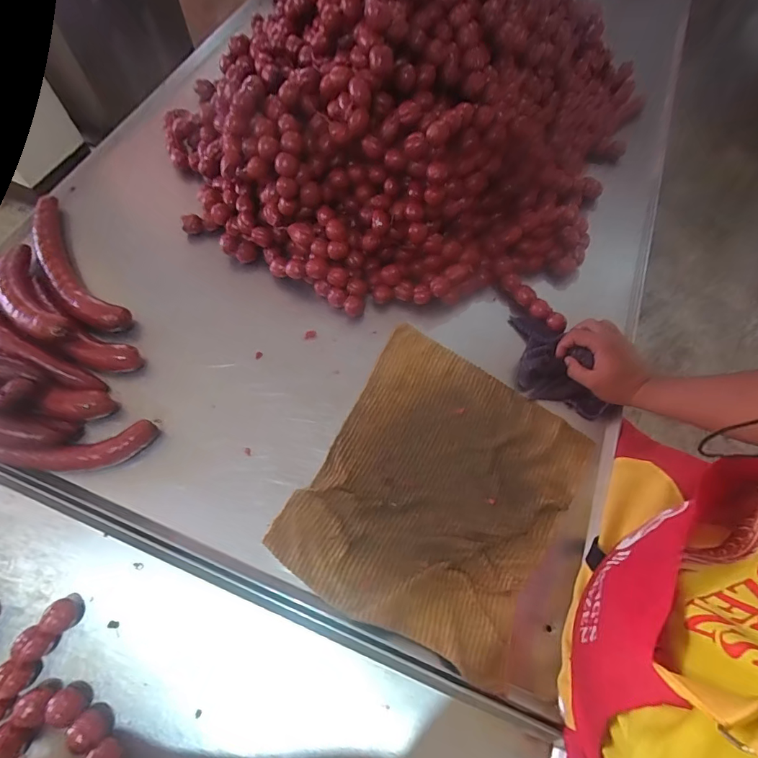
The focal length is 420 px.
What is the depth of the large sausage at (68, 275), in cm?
73.8
